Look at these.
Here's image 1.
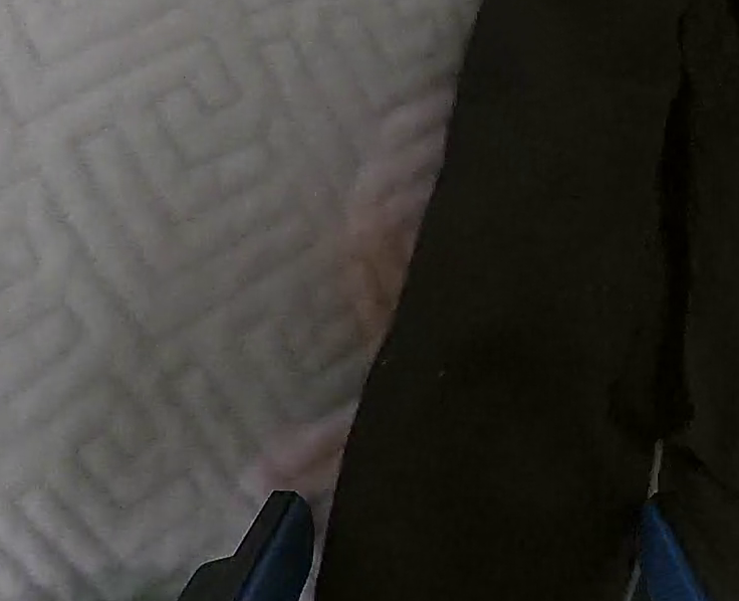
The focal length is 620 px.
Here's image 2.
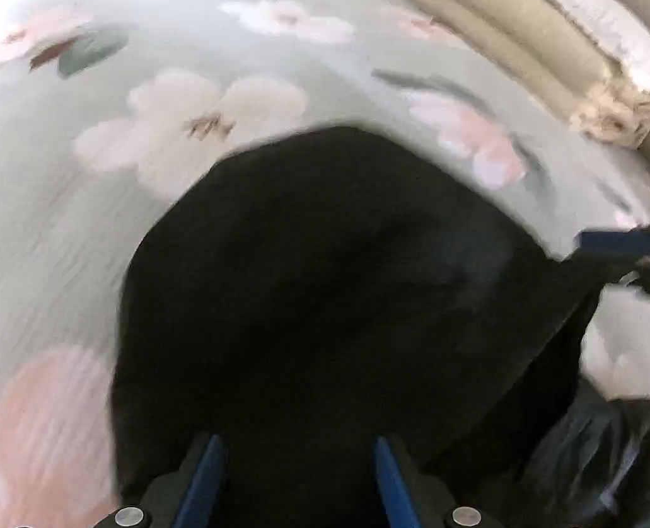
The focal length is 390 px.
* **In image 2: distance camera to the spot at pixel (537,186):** 354 mm
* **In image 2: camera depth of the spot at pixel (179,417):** 115 mm
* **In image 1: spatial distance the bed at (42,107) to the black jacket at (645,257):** 126 mm
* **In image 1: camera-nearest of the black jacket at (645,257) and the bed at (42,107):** the bed
